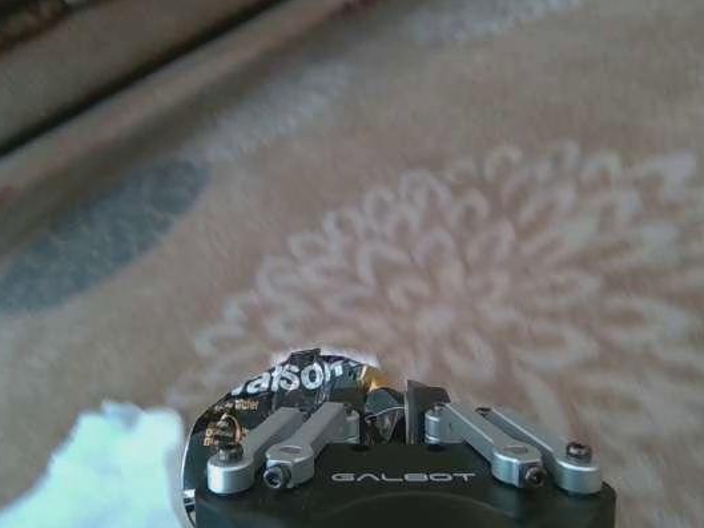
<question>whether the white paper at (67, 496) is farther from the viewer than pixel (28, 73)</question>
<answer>no</answer>
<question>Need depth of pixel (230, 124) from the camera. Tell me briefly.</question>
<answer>Depth: 0.94m.</answer>
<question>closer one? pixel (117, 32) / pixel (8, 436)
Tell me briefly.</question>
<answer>Pixel (8, 436) is closer to the camera.</answer>
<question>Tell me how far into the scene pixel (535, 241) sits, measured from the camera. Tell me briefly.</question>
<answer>Roughly 0.38m from the viewpoint.</answer>
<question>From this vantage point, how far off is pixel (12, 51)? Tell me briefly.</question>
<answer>Pixel (12, 51) sits about 1.54m away.</answer>
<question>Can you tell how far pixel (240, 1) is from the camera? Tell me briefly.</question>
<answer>I'd estimate 1.71m.</answer>
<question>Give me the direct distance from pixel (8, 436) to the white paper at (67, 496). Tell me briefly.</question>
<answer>Around 0.15m.</answer>
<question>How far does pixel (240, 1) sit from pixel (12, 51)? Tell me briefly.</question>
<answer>Estimated: 0.69m.</answer>
